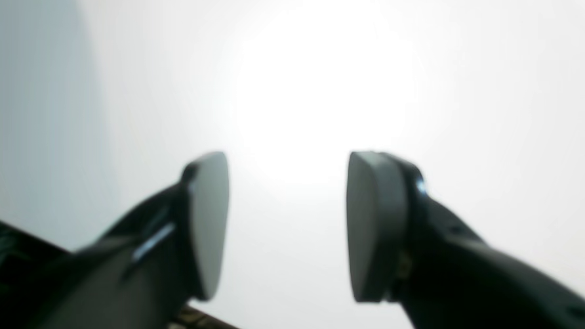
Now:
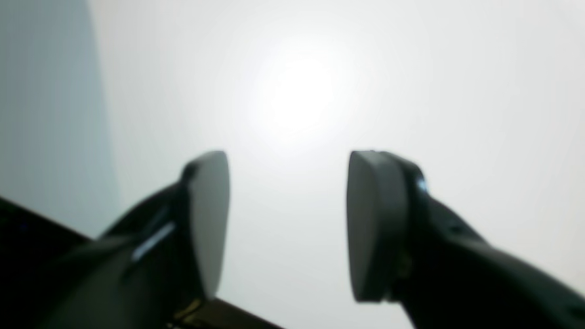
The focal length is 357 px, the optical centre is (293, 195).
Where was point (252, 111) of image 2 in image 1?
[253, 125]
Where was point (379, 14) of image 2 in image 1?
[383, 22]
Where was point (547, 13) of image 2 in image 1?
[561, 14]
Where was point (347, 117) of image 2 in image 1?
[351, 128]
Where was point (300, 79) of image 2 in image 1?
[303, 91]
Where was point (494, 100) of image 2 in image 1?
[505, 107]
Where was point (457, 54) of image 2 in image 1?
[465, 60]
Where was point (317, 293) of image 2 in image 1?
[321, 310]
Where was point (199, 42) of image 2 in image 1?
[200, 57]
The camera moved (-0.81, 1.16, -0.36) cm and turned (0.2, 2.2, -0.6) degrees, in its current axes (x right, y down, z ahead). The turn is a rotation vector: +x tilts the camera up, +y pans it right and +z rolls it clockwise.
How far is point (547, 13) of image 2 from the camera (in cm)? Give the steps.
Same point in image 1: (561, 14)
Lens distortion: small
Without the rotation = (561, 14) rotated by (-0.2, -2.2, 0.6) degrees = (542, 23)
Parallax in y = 23 - 13 = 10 px
Pixels from centre = 23 - 195 = -172 px
Depth = (focal length * move down - pixels from centre * move ahead) / parallax = (357 * 1.16 - (-172) * (-0.36)) / 10 = (414.12 - 61.92) / 10 = 352.2 / 10 = 35.2 cm
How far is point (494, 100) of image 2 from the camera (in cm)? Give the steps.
Same point in image 1: (505, 107)
Lens distortion: small
Without the rotation = (505, 107) rotated by (-0.2, -2.2, 0.6) degrees = (488, 112)
Parallax in y = 112 - 100 = 12 px
Pixels from centre = 112 - 195 = -83 px
Depth = (focal length * move down - pixels from centre * move ahead) / parallax = (357 * 1.16 - (-83) * (-0.36)) / 12 = (414.12 - 29.88) / 12 = 384.24 / 12 = 32.0 cm
